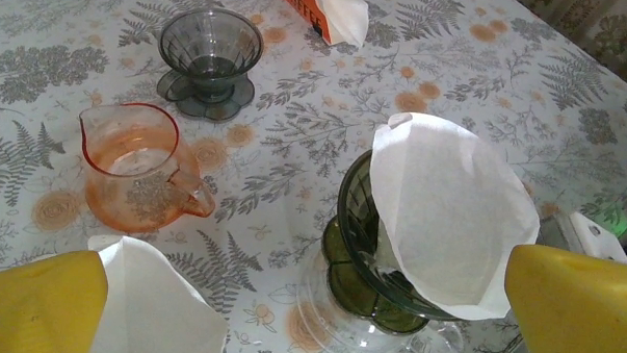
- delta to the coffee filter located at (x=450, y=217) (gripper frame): 9 centimeters right; 8 centimeters down; 12 centimeters forward.
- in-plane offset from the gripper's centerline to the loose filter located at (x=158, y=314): 7 centimeters left; 9 centimeters down.
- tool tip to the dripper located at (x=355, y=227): 14 centimeters.
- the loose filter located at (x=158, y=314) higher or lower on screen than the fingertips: Lower.
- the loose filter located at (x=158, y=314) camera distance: 19 centimeters.
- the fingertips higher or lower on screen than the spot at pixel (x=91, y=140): Lower.
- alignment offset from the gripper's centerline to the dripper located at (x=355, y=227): 3 centimeters right; 8 centimeters down.
